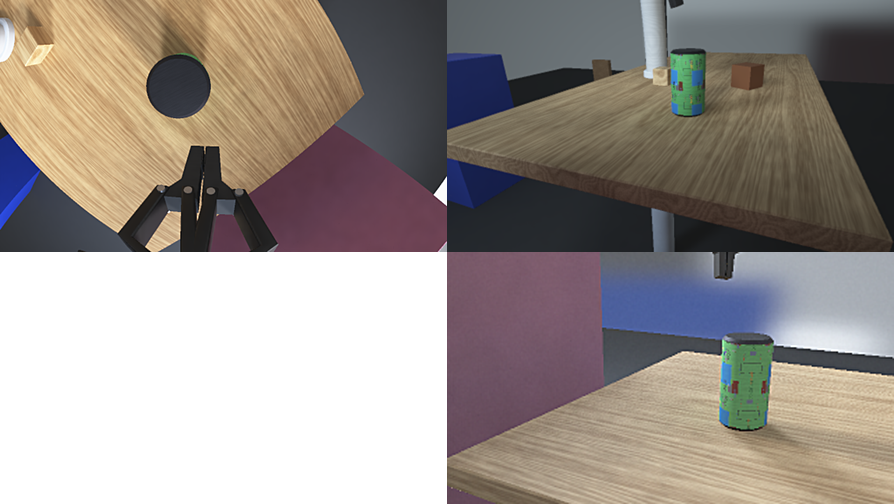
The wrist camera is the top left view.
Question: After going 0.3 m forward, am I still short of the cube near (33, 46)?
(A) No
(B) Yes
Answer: (A) No

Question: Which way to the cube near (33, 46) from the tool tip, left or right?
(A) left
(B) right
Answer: (A) left

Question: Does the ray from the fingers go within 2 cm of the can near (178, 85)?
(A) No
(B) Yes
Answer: (A) No

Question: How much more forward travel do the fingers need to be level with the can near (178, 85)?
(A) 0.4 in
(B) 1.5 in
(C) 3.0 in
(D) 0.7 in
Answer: (C) 3.0 in

